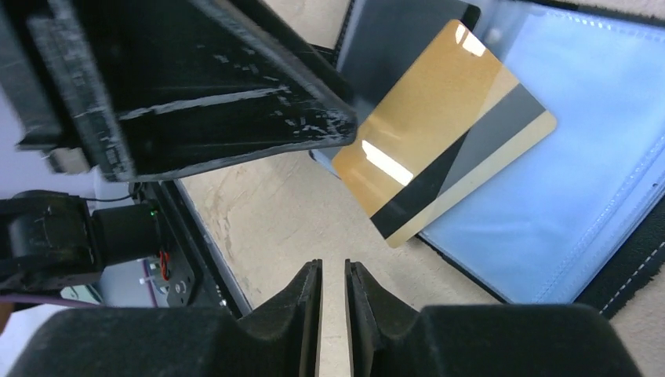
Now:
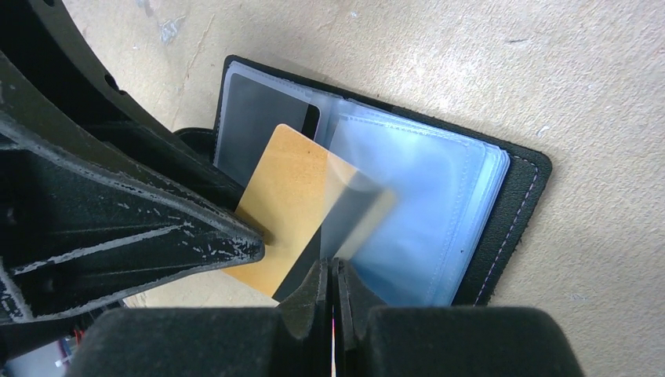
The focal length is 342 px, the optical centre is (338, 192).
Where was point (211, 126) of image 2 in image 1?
[331, 44]
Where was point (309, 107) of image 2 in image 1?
[468, 8]
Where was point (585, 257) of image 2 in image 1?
out of view
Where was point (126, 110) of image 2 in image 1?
out of view
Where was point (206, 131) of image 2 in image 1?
[325, 50]
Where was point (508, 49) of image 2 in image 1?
out of view
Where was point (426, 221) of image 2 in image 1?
[601, 142]
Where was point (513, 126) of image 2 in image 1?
out of view
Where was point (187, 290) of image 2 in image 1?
[276, 220]
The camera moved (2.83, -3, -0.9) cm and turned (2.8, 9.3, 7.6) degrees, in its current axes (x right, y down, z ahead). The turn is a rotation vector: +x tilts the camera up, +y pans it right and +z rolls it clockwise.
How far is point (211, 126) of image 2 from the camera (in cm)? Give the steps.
In image 1: (331, 44)
Lens distortion: small
Without the rotation = (331, 44) rotated by (-2.8, -9.3, -7.6) degrees = (257, 66)
Parallax in y = 66 − 126 = -60 px
Pixels from centre = 66 − 192 = -126 px
Depth = (focal length × move down − pixels from centre × move ahead) / parallax = (342 × (-3) − (-126) × (-0.9)) / (-60) = (-1026 − 113.4) / (-60) = -1139.4 / (-60) = 19.0 cm
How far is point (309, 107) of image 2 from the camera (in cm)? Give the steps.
In image 1: (468, 8)
Lens distortion: small
Without the rotation = (468, 8) rotated by (-2.8, -9.3, -7.6) degrees = (383, 25)
Parallax in y = 25 − 107 = -82 px
Pixels from centre = 25 − 192 = -167 px
Depth = (focal length × move down − pixels from centre × move ahead) / parallax = (342 × (-3) − (-167) × (-0.9)) / (-82) = (-1026 − 150.3) / (-82) = -1176.3 / (-82) = 14.3 cm
